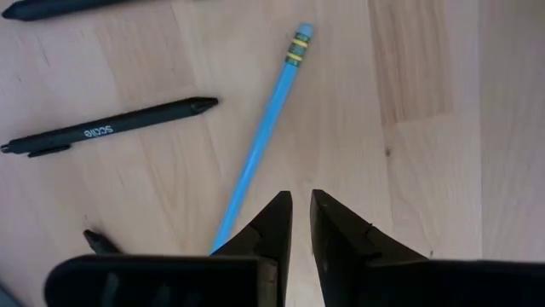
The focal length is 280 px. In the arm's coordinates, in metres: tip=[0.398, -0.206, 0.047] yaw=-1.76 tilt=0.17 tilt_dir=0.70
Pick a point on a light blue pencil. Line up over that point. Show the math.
Light blue pencil: pixel (259, 141)
Where the gripper would land: (304, 168)
Gap right in the image ≈ -0.025 m
Gap up in the image ≈ 0.016 m
Image right, in the arm's axes = (cos(yaw), sin(yaw)) = (cos(-1.76), sin(-1.76)) = (-0.188, -0.982)
Image up, in the arm's axes = (-sin(yaw), cos(yaw)) = (0.982, -0.188)
Move = gap right × image right + gap up × image up = -0.025 × (-0.188, -0.982) + 0.016 × (0.982, -0.188) = (0.020, 0.022) m
Target = tip + move = (0.398, -0.206) + (0.020, 0.022) = (0.418, -0.184) m
Distance to move = √(0.020² + 0.022²) = 0.030 m
Lined up before moving (within 0.02 m)? 0.030 ≥ 0.02, so no
